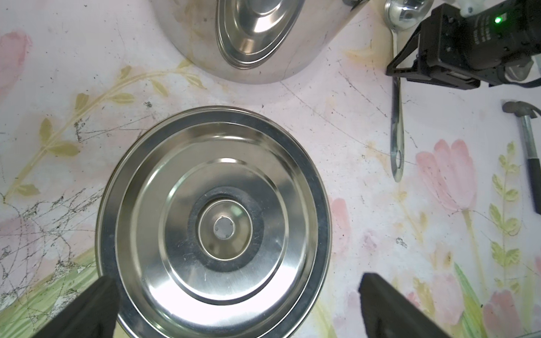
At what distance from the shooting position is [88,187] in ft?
0.822

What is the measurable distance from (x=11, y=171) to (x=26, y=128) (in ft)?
0.141

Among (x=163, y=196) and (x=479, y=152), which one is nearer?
(x=163, y=196)

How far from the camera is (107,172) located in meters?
0.258

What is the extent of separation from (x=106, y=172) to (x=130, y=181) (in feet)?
0.090

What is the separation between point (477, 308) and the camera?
15.63 inches

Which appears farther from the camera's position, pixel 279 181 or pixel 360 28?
pixel 360 28

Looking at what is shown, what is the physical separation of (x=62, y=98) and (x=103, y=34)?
0.085 metres

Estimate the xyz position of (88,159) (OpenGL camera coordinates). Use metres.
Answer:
(-0.197, 0.010, -0.253)

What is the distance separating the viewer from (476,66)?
0.294 m

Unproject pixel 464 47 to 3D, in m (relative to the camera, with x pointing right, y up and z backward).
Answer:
(0.206, 0.124, -0.294)

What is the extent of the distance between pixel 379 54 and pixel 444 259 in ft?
0.933

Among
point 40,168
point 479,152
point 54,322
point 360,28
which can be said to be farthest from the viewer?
point 479,152

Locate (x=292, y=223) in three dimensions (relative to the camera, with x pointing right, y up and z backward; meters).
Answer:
(0.024, -0.059, -0.313)

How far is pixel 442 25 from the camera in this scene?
290mm

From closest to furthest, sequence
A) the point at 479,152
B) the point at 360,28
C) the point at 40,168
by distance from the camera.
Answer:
1. the point at 40,168
2. the point at 360,28
3. the point at 479,152

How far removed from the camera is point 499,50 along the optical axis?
27.1 centimetres

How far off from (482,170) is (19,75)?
24.77 inches

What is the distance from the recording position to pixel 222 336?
277 millimetres

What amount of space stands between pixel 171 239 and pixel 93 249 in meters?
0.080

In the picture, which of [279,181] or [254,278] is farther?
[279,181]

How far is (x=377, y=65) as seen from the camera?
0.395 meters

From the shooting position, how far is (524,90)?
0.490 m
